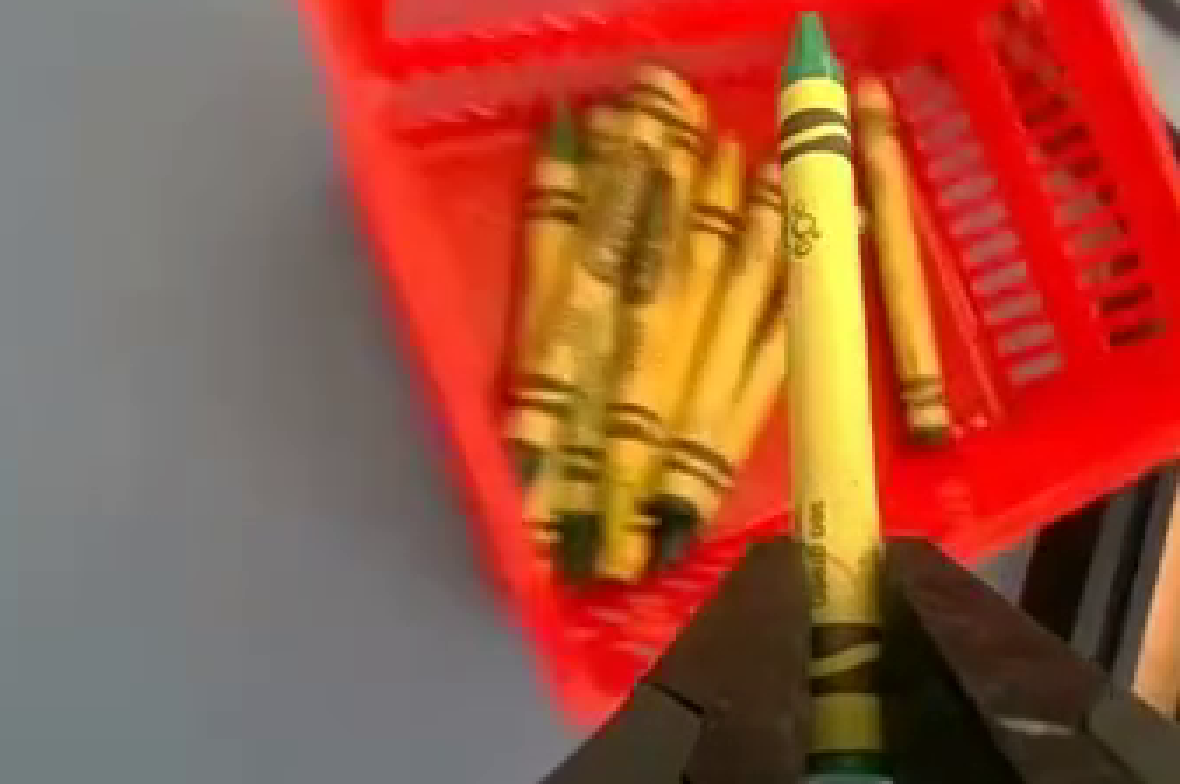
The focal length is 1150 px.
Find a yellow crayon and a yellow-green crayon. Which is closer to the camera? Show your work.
Yellow crayon: at (905, 299), depth ~ 24.5 cm
Yellow-green crayon: at (828, 369), depth ~ 11.6 cm
Comparison: 11.6 < 24.5
Closer: yellow-green crayon
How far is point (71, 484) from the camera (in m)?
0.17
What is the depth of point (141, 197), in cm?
18.4
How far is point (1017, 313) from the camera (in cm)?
25.7
